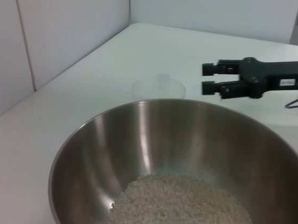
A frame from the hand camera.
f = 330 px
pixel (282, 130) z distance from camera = 47.5 centimetres
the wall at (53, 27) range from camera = 56.0 centimetres
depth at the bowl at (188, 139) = 38.4 centimetres
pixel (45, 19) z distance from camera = 53.6 centimetres
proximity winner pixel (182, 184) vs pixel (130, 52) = pixel (182, 184)
